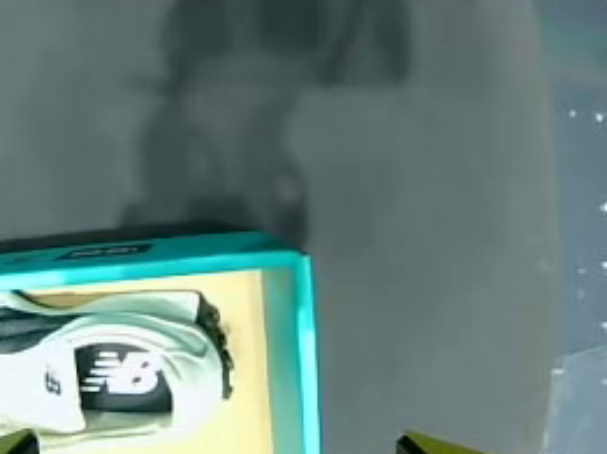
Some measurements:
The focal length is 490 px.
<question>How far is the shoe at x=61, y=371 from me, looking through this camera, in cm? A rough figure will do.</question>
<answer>About 26 centimetres.</answer>
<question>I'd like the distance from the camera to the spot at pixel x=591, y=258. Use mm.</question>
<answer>About 1315 millimetres.</answer>
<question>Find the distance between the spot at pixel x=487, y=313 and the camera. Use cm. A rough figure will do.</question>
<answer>About 42 centimetres.</answer>
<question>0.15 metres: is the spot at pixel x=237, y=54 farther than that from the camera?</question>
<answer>Yes.</answer>
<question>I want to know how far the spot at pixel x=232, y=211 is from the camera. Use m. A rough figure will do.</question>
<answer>About 0.36 metres.</answer>
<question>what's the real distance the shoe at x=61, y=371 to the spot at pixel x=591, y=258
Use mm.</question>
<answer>About 1478 millimetres.</answer>
